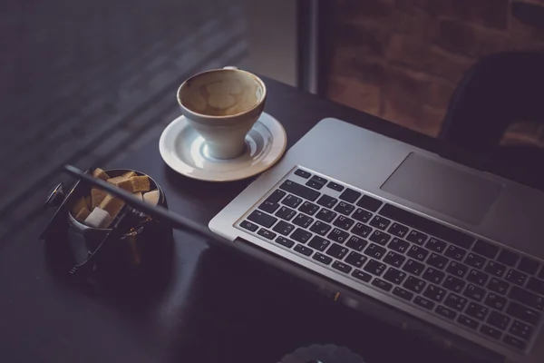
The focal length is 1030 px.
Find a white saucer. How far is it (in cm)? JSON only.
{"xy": [219, 170], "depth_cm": 109.0}
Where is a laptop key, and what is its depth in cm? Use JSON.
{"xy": [299, 190], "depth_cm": 105.9}
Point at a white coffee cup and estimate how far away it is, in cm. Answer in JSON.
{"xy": [223, 108], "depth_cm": 110.9}
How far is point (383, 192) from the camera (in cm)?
105.8
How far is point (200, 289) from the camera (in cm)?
99.1
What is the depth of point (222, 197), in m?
1.073
